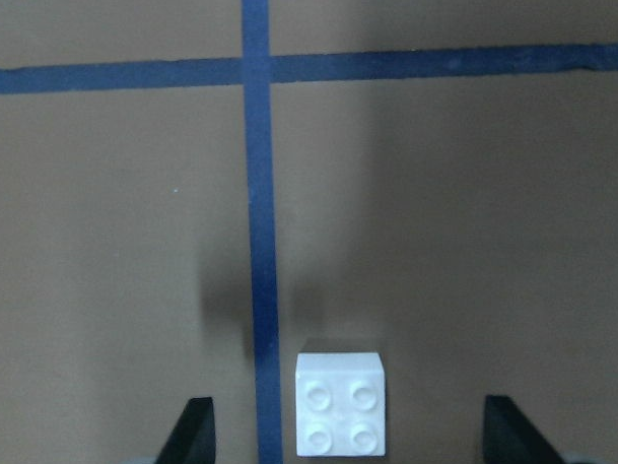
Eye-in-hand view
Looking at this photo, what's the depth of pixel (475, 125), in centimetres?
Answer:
16.8
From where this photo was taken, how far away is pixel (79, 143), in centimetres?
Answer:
17.7
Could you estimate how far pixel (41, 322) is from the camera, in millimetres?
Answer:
189
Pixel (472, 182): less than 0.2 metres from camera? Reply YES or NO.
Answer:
YES
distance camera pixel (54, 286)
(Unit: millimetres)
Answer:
186
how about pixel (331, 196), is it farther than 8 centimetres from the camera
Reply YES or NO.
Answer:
YES
